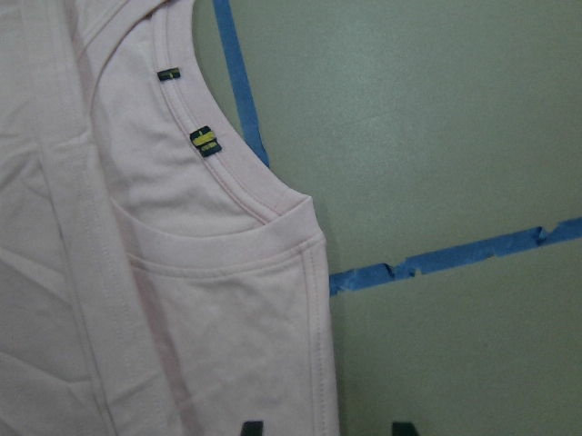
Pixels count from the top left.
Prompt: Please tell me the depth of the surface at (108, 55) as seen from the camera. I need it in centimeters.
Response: I'd estimate 24.5 centimeters.

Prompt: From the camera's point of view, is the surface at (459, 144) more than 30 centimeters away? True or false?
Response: false

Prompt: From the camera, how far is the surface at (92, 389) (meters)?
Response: The camera is 0.183 meters from the surface at (92, 389).

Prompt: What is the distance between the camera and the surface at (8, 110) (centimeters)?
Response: It's about 23.4 centimeters away.

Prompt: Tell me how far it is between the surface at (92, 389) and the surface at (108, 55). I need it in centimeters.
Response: Just about 18.1 centimeters.

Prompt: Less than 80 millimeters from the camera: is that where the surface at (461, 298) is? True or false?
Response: false

